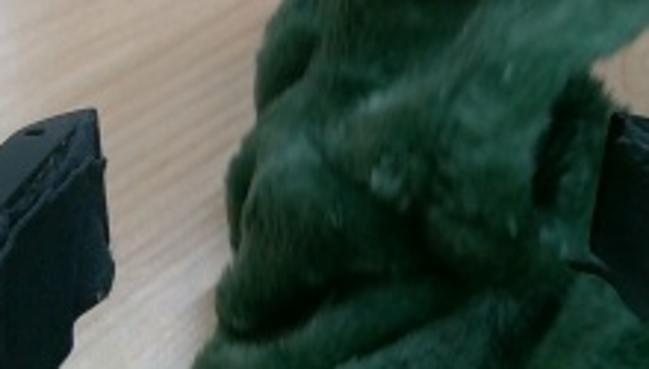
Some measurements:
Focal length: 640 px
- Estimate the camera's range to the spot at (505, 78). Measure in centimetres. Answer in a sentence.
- From where the picture was taken, the spot at (505, 78) is about 10.1 cm away.
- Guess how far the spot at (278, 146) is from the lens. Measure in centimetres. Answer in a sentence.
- The depth of the spot at (278, 146) is 12.3 cm.
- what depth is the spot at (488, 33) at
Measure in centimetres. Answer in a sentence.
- The spot at (488, 33) sits 10.4 cm from the camera.
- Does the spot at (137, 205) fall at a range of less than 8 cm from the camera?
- No.
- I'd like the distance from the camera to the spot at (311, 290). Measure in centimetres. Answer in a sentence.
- The spot at (311, 290) appears at a camera distance of 11.1 cm.
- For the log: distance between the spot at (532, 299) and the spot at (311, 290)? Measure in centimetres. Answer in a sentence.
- Measured point to point, the spot at (532, 299) and the spot at (311, 290) are 3.5 cm apart.
